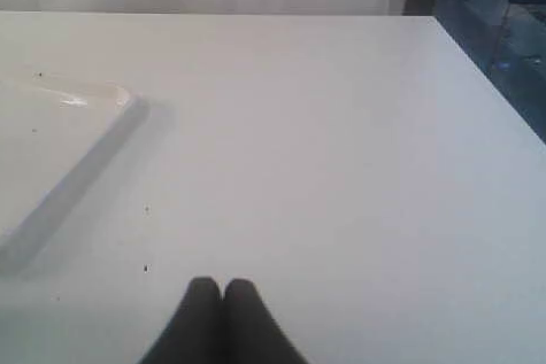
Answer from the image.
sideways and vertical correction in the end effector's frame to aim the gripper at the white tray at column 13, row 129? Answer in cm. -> Left by 17.1 cm and down by 5.3 cm
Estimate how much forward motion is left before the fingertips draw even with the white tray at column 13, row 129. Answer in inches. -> ~14.9 in
